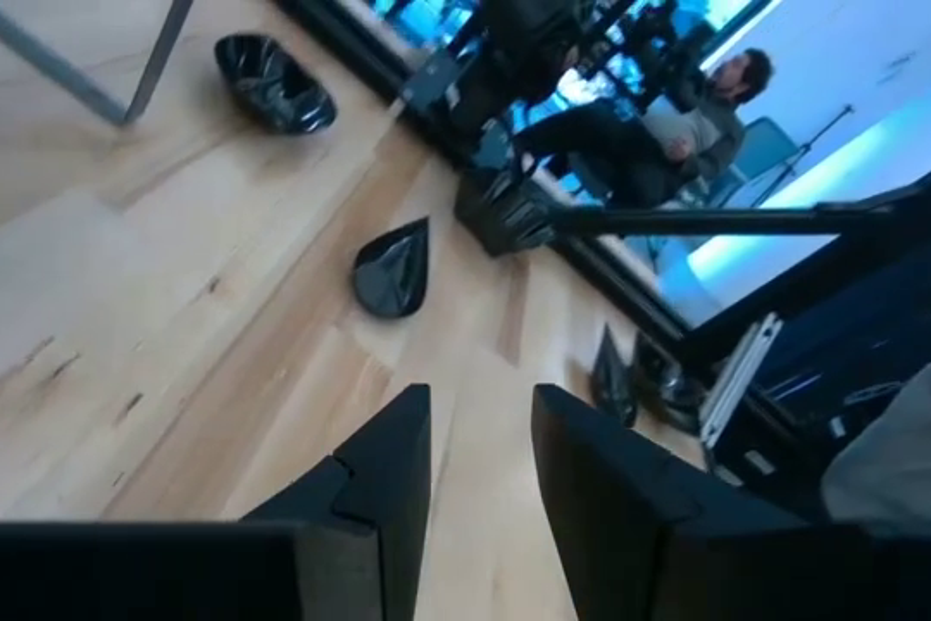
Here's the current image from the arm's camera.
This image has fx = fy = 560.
Question: How far back from the lens is the squarish plate located at (276, 85)?
A: 106.1 centimetres
B: 37.2 centimetres
C: 62.8 centimetres
Answer: B

Question: Say whether the teardrop plate located at (393, 273) is less than 43 centimetres from the pincer tips.
A: Yes
B: No
Answer: A

Question: Give the two-axis move, ignoring depth, that centers the gripper on the squarish plate located at (276, 85).
A: 11.7 centimetres left / 7.3 centimetres up
B: 11.7 centimetres left / 7.3 centimetres down
C: 11.7 centimetres right / 7.3 centimetres up
D: 11.7 centimetres right / 7.3 centimetres down
Answer: A

